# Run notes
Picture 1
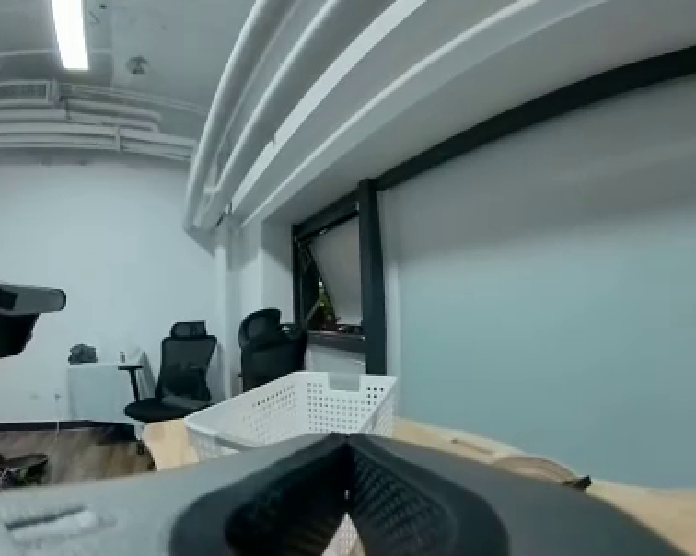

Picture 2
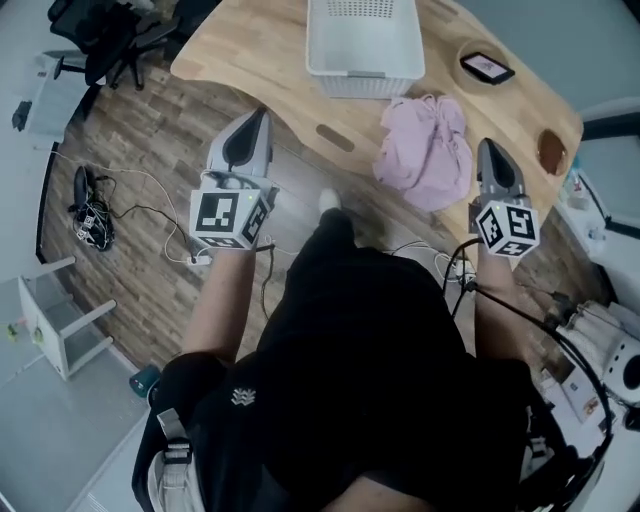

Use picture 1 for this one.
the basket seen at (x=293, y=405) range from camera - 24.6 inches
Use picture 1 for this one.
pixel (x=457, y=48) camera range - 28.6 inches
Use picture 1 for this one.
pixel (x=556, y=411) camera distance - 30.4 inches
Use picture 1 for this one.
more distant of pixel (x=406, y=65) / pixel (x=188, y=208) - Pixel (x=188, y=208)
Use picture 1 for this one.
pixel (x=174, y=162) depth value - 108.9 inches
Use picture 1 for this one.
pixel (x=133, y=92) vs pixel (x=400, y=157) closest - Pixel (x=400, y=157)
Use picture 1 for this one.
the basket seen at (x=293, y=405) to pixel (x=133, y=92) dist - 127.8 inches
